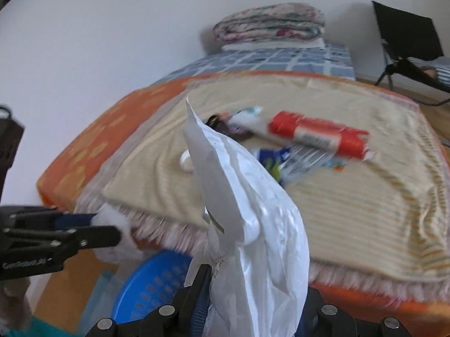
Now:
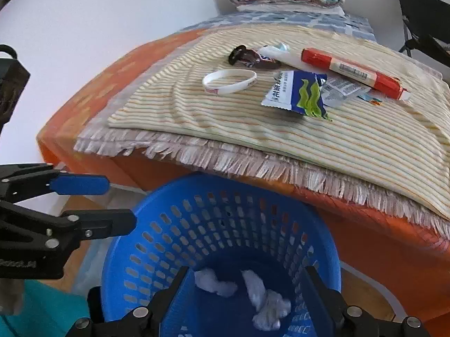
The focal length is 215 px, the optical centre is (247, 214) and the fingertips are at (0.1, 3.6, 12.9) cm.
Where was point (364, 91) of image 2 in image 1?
[328, 157]
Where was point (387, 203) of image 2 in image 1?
[336, 277]
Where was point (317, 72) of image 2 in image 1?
[283, 141]
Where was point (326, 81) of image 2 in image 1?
[291, 153]
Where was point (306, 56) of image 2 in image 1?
[272, 128]
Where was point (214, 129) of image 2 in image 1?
[190, 216]
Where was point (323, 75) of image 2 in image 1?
[287, 149]
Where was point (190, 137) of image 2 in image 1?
[172, 222]
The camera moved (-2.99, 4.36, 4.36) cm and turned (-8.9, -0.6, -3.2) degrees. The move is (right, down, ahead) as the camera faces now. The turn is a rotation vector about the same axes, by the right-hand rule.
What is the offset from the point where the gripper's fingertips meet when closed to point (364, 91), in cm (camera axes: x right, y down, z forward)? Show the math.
Same point in image 1: (328, 157)
Lens distortion: too large to triangulate
Depth ~ 19.8 cm
Right of the camera ~ 14.1 cm
Down from the camera ~ -14.8 cm
Offset = (right, down, depth) - fingertips = (14.1, -14.8, 19.8) - (0.1, 3.6, 12.9) = (14.0, -18.4, 6.9) cm
Between the fingers? no
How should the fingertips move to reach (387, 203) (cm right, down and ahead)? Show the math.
Same point in image 1: (336, 277)
Lens distortion: too large to triangulate
Depth ~ 14.7 cm
Right of the camera ~ 11.3 cm
Down from the camera ~ -0.9 cm
Offset = (right, down, depth) - fingertips = (11.3, -0.9, 14.7) - (0.1, 3.6, 12.9) = (11.2, -4.5, 1.8) cm
Between the fingers? no
